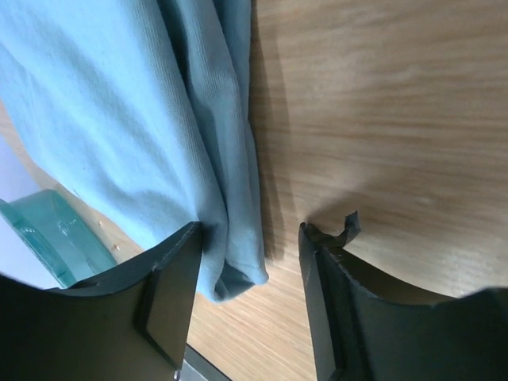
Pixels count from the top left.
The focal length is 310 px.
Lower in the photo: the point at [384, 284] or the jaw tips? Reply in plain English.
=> In the photo, the point at [384, 284] appears lower than the jaw tips.
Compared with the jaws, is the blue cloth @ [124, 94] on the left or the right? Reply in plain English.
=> left
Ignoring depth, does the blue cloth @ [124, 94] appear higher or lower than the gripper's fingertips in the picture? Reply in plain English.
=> In the picture, the blue cloth @ [124, 94] appears higher than the gripper's fingertips.
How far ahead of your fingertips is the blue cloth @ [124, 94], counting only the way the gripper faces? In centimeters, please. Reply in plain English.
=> 4.0 centimeters in the pointing direction.
